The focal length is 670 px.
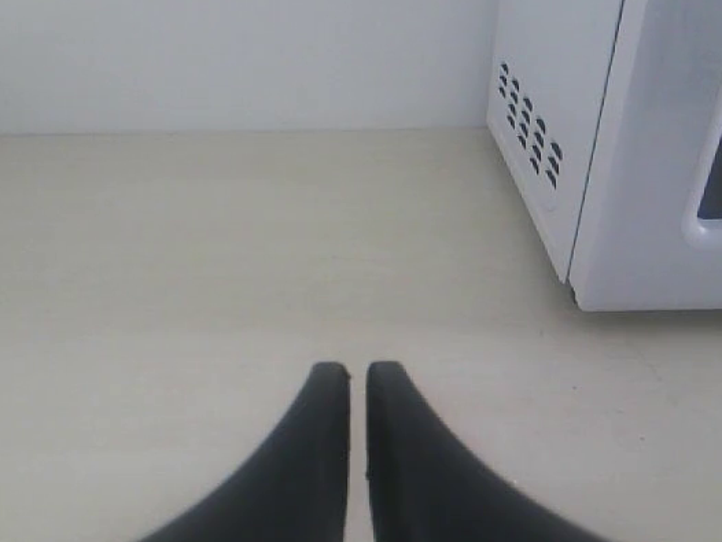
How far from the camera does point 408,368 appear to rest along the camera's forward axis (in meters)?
0.391

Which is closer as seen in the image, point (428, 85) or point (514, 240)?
point (514, 240)

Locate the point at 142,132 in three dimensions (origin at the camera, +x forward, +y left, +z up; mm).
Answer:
(669, 217, 137)

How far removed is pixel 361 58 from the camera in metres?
0.624

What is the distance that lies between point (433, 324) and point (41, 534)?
0.775 feet

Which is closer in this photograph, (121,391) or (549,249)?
(121,391)

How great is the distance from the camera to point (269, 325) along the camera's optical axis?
426 mm

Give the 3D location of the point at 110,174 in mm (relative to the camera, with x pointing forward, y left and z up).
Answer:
(605, 224, 86)

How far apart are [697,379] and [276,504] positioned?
0.364 meters

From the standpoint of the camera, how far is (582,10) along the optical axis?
14.72 inches

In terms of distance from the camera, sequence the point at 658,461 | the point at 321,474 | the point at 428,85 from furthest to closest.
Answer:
the point at 428,85
the point at 658,461
the point at 321,474

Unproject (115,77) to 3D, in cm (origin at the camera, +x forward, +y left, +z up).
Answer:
(63.4, 23.0, 18.2)

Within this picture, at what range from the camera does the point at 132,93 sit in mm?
644

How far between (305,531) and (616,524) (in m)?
0.283

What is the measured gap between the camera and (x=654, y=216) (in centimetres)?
36.1

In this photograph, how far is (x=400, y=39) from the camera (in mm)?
614

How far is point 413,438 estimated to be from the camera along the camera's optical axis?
0.281 feet

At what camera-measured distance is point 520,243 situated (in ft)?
1.636

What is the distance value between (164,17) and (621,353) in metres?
0.474

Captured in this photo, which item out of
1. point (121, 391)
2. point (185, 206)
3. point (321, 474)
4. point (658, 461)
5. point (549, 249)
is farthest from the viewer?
point (185, 206)

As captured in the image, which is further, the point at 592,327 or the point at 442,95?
the point at 442,95
